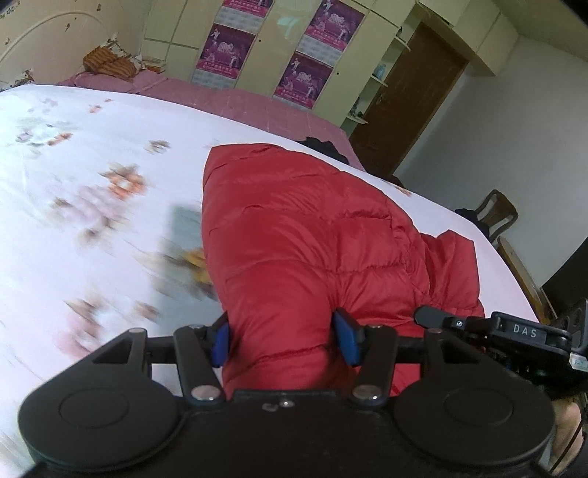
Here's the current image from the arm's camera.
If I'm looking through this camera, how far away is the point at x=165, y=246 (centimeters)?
The point at x=165, y=246 sits about 28.0 cm away.

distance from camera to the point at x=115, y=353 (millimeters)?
Depth: 74 mm.

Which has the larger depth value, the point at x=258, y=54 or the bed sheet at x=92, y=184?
The point at x=258, y=54 is further away.

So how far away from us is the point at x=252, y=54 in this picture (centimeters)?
Its depth is about 180.5 cm.

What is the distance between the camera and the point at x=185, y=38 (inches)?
Roughly 62.8 in from the viewpoint.

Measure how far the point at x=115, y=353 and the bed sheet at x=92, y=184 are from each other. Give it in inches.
Approximately 12.6 in.

